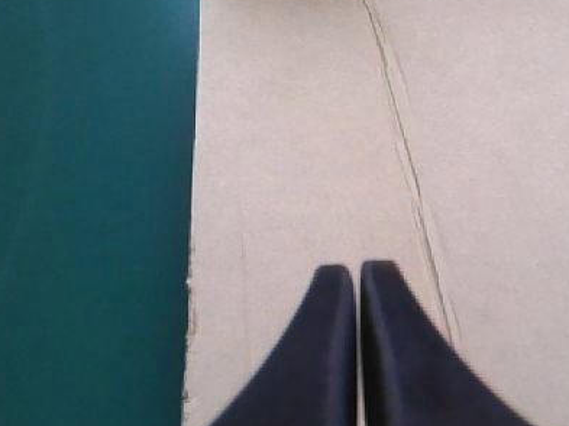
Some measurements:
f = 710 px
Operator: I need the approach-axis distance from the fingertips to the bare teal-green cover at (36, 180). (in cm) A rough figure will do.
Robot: 23
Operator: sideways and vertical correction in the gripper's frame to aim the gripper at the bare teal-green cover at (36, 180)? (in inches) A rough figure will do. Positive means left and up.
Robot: [6, -3]
